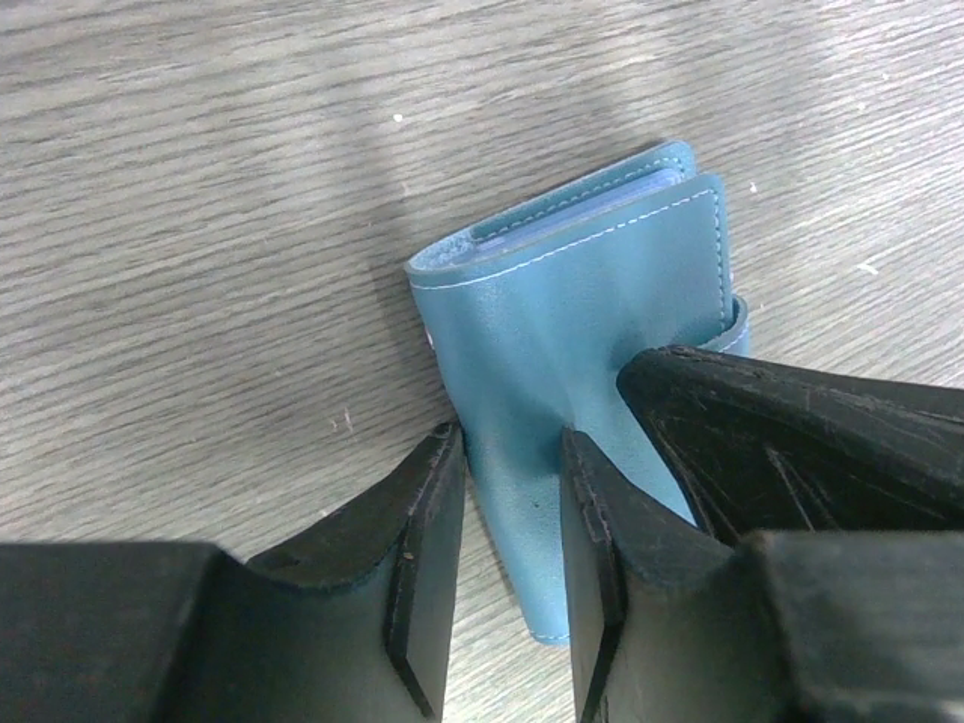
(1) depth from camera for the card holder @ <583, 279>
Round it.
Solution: About 14 centimeters.
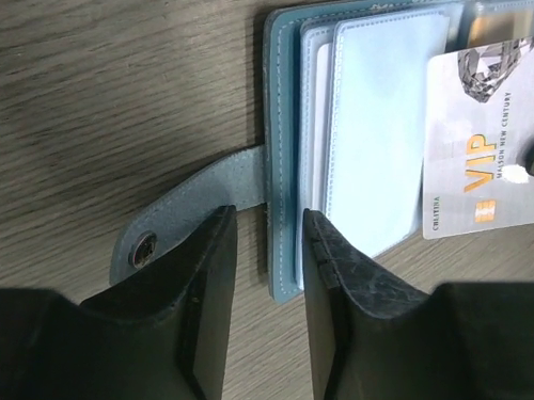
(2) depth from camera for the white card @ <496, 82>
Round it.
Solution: About 17 centimeters.
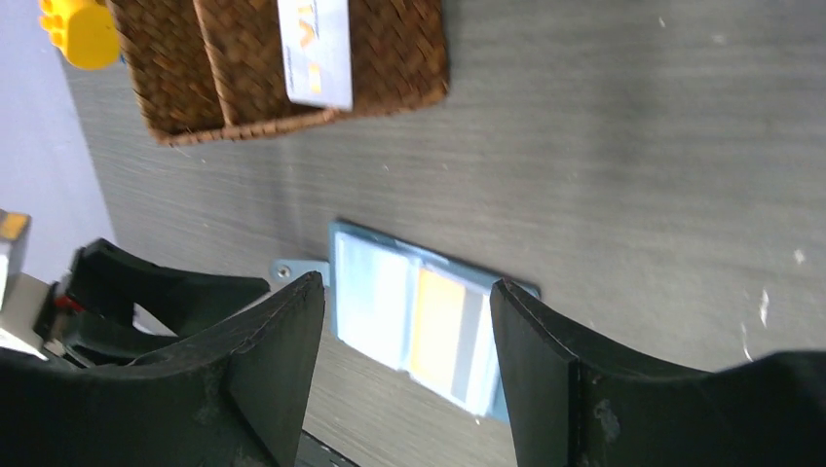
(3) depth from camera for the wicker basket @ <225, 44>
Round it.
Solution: About 22 centimeters.
